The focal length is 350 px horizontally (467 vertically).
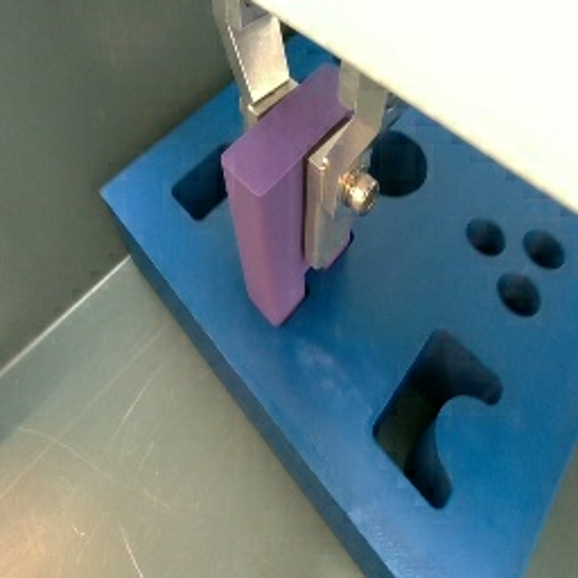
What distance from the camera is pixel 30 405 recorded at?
19.9 centimetres

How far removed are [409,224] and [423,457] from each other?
0.278 feet

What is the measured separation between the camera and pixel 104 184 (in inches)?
8.64

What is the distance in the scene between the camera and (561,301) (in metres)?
0.157

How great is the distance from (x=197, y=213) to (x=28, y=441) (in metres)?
0.133

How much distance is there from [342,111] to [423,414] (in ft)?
0.415

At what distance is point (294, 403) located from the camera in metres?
0.143

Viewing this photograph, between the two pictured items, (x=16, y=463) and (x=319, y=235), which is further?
(x=16, y=463)

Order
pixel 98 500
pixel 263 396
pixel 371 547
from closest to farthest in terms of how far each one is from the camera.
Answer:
1. pixel 371 547
2. pixel 263 396
3. pixel 98 500

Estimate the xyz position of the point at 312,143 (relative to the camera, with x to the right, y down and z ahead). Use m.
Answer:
(0.010, -0.037, 0.118)

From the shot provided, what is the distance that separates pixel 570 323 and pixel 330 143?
0.124m

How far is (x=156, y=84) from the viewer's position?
22.3 cm

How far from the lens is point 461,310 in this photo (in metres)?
0.159

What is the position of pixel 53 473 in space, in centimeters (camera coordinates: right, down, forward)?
(-12.0, 7.3, 18.3)

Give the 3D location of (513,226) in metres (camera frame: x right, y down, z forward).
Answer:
(0.117, -0.023, 0.176)

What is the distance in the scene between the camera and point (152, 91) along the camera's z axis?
223 mm

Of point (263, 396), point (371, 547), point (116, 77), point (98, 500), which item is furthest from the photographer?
point (116, 77)

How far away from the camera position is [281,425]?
0.455 ft

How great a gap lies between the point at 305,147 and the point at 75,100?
15.3cm

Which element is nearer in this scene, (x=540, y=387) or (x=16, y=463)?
(x=540, y=387)

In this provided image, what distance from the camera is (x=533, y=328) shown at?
0.152 meters

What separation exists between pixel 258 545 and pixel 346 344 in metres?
0.083

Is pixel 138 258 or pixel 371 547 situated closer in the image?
pixel 371 547
